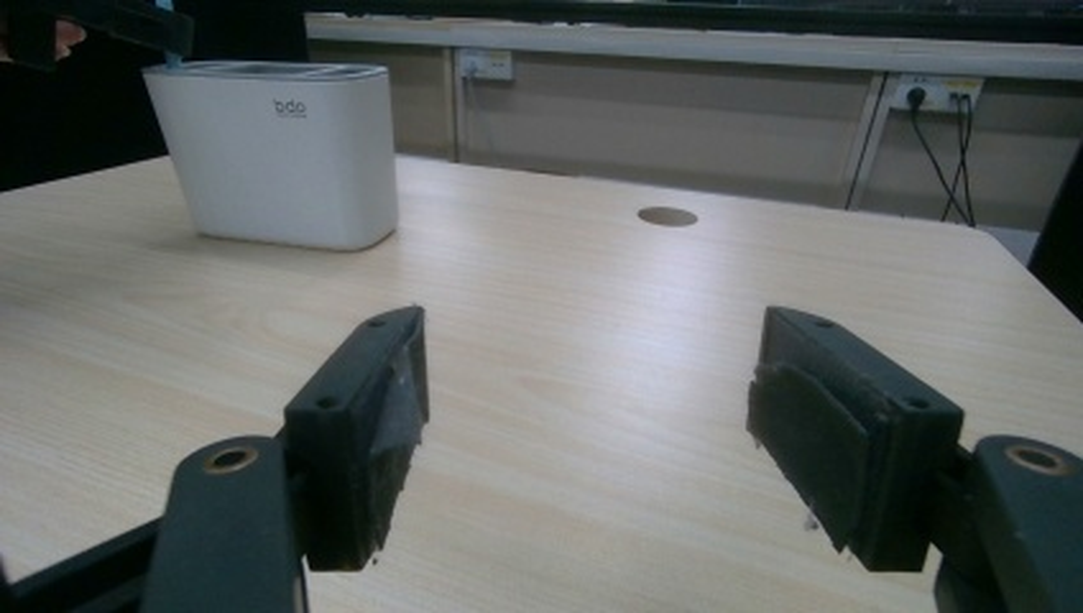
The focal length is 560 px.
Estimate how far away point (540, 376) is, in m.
0.26
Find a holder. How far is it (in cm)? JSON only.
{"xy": [274, 154], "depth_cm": 35.2}
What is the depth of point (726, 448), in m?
0.22
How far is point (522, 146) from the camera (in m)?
1.75
